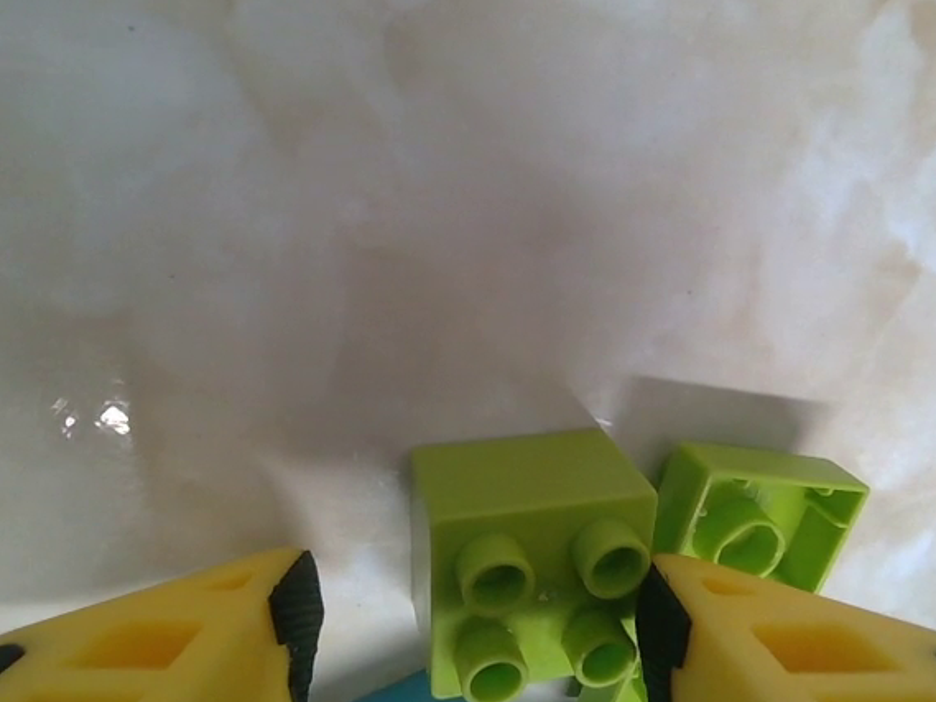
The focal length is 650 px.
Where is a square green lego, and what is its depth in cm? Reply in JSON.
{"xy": [533, 523], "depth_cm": 8.4}
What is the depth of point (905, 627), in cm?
6.8
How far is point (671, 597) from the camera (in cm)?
8.0
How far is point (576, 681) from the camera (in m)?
0.12
